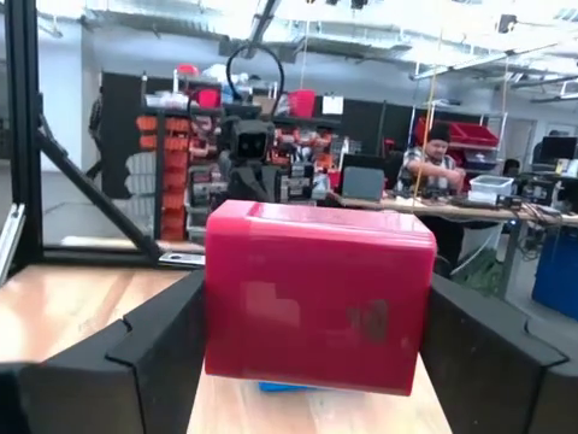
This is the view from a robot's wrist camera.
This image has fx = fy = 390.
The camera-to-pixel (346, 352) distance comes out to 0.10 m.
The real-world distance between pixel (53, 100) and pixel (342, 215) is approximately 5.62 m.
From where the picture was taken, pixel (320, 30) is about 4.71 m away.
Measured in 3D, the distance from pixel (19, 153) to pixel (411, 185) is 2.58 m.
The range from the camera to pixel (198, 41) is 4.76 m.
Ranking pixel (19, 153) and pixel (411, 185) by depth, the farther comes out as pixel (411, 185).
